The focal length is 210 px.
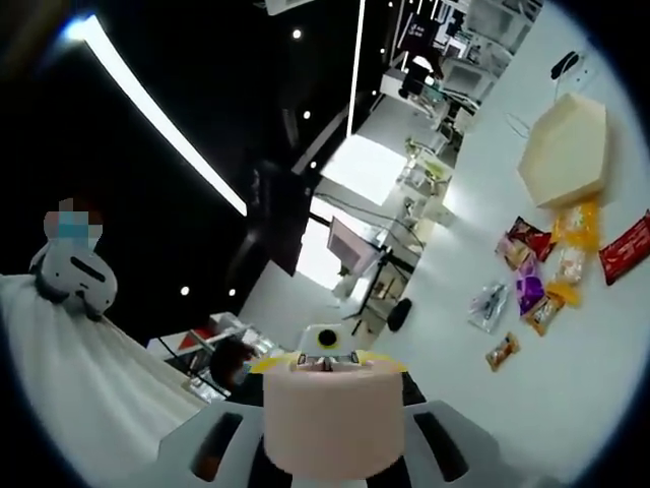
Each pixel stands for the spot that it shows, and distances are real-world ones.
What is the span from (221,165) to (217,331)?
2429 millimetres

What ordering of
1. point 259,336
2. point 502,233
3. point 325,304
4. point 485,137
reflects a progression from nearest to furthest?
point 502,233, point 485,137, point 259,336, point 325,304

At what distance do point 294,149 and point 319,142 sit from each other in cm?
76.6

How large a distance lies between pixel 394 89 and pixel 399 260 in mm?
5838

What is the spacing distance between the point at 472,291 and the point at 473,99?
6.772 ft

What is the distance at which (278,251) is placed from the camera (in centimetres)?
107.6

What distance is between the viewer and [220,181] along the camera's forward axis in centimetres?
205.4

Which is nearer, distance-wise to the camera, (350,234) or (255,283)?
(350,234)

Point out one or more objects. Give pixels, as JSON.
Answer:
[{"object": "container", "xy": [564, 153]}]

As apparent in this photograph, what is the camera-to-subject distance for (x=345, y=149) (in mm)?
5002

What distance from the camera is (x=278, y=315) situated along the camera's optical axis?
14.088ft

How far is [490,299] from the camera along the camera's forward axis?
228 millimetres

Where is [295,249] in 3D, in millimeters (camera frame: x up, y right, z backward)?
(11, -155, -963)

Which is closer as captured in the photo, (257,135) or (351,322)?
(257,135)

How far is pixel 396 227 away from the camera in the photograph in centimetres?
229.8

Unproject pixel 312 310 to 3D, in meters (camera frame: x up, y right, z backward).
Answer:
(-1.186, -0.343, -4.234)

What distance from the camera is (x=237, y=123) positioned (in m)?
2.323

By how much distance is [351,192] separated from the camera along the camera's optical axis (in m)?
4.882
